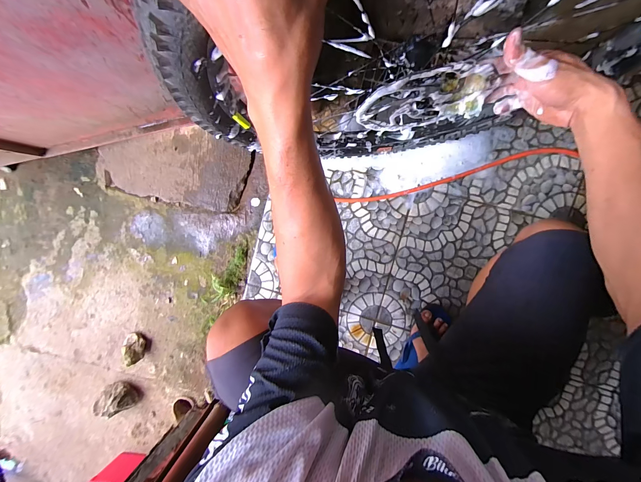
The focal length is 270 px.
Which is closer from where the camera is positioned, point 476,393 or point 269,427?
point 269,427

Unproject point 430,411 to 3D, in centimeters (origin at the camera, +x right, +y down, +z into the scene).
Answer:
(11.1, 17.3, 27.6)

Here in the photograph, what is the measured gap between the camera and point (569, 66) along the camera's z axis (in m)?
0.315

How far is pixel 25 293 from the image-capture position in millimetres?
900

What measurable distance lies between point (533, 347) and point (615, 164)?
0.301 meters

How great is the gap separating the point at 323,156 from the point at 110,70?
0.451 m

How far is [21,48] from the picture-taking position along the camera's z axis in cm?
42.0

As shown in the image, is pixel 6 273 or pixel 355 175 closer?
pixel 355 175

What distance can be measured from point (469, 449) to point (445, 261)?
59.3 cm

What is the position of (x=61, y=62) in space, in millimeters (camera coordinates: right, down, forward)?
(-446, -306, 470)

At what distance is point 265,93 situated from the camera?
0.195 meters

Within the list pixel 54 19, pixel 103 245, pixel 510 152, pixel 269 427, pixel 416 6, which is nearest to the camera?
pixel 269 427

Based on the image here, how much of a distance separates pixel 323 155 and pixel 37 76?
549 mm

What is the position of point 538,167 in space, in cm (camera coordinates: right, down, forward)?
(56.6, -19.1, 70.8)

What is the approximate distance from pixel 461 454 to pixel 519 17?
30.60 inches

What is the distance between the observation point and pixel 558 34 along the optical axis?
58.1 centimetres

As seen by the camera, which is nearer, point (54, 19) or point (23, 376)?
point (54, 19)

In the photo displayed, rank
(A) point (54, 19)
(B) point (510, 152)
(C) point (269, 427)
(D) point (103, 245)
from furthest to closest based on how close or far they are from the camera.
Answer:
(D) point (103, 245), (B) point (510, 152), (A) point (54, 19), (C) point (269, 427)

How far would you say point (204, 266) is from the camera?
2.813ft

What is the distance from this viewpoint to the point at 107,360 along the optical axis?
0.928 m

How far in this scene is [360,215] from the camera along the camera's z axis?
0.776m

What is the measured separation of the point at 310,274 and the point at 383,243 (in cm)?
50.4

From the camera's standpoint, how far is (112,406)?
855 millimetres
